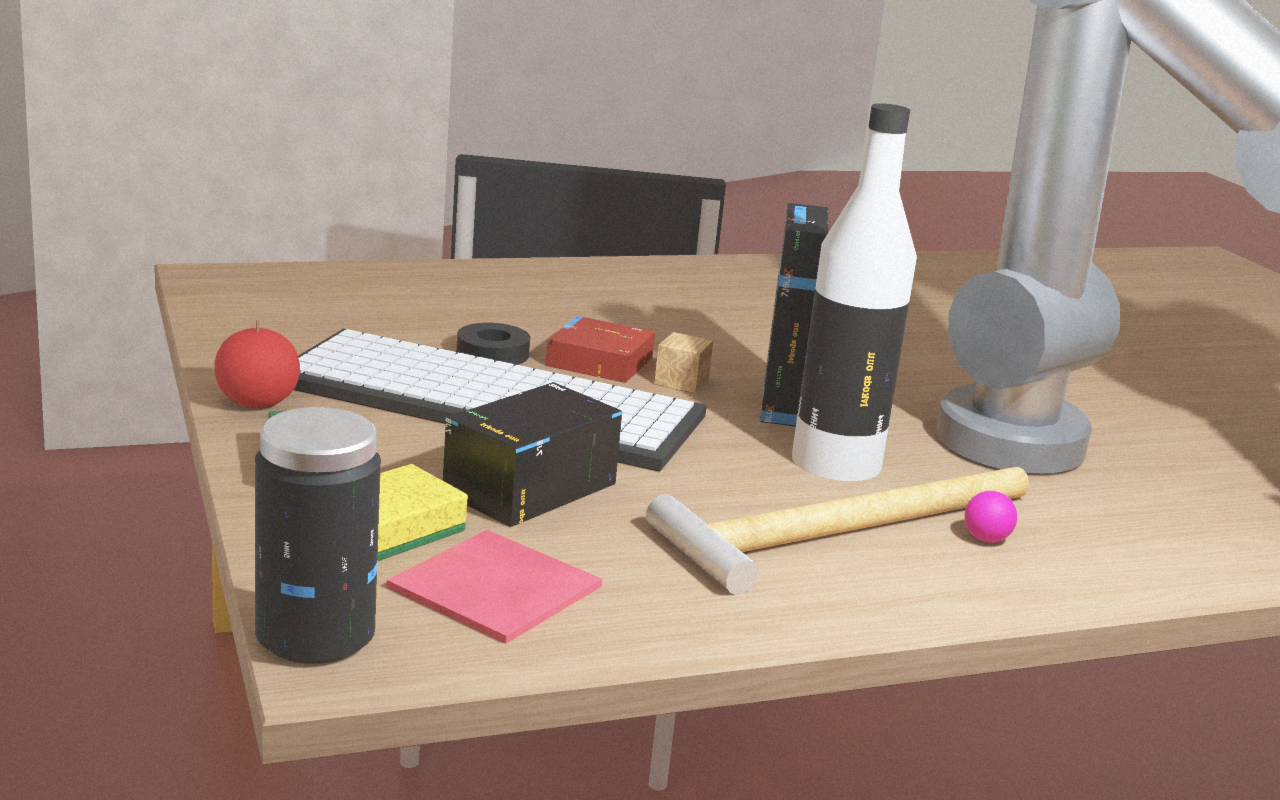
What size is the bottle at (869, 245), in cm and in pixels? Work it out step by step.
True span ≈ 30.5 cm
Endpoints: (832, 478), (893, 104)
Apparent span = sqrt((893 - 832)^2 + (478 - 104)^2) = 379 px
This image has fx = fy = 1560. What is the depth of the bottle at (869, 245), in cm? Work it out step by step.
Depth = focal length * true span / apparent span = 1560 * 30.5 / 379 = 125.5 cm
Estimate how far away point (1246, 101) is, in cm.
120.4
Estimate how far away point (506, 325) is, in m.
1.502
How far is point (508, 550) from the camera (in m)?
1.107
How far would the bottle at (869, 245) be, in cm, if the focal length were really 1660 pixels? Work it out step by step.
Depth = focal length * true span / apparent span = 1660 * 30.5 / 379 = 133.6 cm
